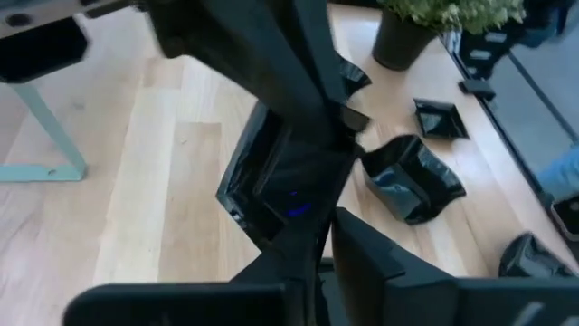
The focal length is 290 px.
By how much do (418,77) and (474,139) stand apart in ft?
0.405

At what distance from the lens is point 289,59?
97 mm

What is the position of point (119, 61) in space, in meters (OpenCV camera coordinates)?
(-0.206, -0.125, 0.348)

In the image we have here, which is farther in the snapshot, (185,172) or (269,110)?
(185,172)

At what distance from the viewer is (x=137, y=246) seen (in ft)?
0.788

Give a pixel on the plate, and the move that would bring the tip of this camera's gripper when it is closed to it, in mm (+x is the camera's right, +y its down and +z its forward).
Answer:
[270, 181], offset (-18, -13, 5)

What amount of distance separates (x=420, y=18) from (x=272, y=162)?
11.64 inches

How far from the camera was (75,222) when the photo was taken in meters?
0.242

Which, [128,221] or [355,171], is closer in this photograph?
[128,221]

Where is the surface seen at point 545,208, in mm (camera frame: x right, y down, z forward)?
(296, 50, 339)

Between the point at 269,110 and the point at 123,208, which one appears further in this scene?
the point at 123,208

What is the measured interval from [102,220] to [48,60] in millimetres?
174

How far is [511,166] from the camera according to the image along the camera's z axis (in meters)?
0.371

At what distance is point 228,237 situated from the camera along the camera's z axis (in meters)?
0.258

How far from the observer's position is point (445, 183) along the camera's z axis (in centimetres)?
29.9

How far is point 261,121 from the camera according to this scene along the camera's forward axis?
0.116 m

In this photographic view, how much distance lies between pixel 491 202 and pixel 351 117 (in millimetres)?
317

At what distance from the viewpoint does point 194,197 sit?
0.892 ft
